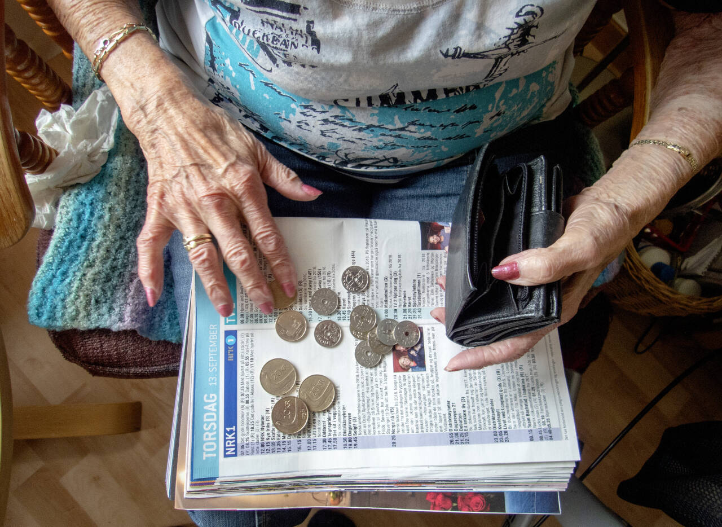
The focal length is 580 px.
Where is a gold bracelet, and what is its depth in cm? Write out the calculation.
Position in the image: (114, 43)
Endpoints: (92, 64), (141, 23)
Size in the image = sqrt((141 - 92)**2 + (64 - 23)**2) = 64 px
Actual size ~ 4.6 cm
Depth = focal length * actual size / size in the image = 580 * 4.6 / 64 = 41.7 cm
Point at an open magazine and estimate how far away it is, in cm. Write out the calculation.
Position in the image: (373, 405)
Endpoints: (182, 374), (572, 420)
Size in the image = sqrt((572 - 182)**2 + (420 - 374)**2) = 393 px
Actual size ~ 30.2 cm
Depth = focal length * actual size / size in the image = 580 * 30.2 / 393 = 44.6 cm
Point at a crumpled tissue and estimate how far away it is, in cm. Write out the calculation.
Position in the image: (73, 149)
Endpoints: (32, 224), (106, 86)
Size in the image = sqrt((106 - 32)**2 + (224 - 86)**2) = 157 px
Actual size ~ 12.9 cm
Depth = focal length * actual size / size in the image = 580 * 12.9 / 157 = 47.7 cm
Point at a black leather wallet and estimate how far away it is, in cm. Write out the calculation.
Position in the image: (496, 237)
Endpoints: (483, 344), (519, 157)
Size in the image = sqrt((519 - 483)**2 + (344 - 157)**2) = 190 px
Actual size ~ 12.9 cm
Depth = focal length * actual size / size in the image = 580 * 12.9 / 190 = 39.4 cm
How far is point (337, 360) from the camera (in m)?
0.446
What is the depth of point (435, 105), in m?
0.427
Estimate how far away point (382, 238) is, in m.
0.471
